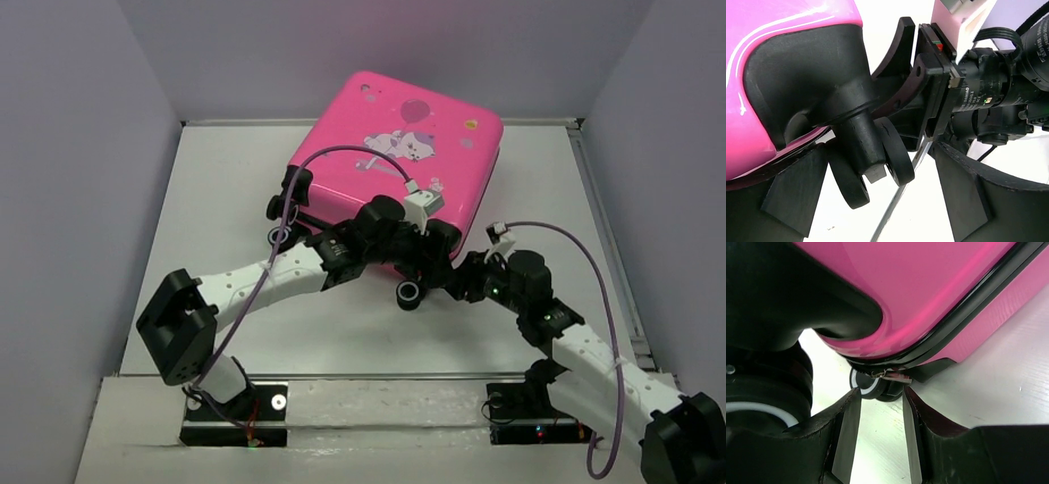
1. I want to know the distance between the gripper fingertips and the black double wheel at pixel x=872, y=162. No need to be exact.
4 centimeters
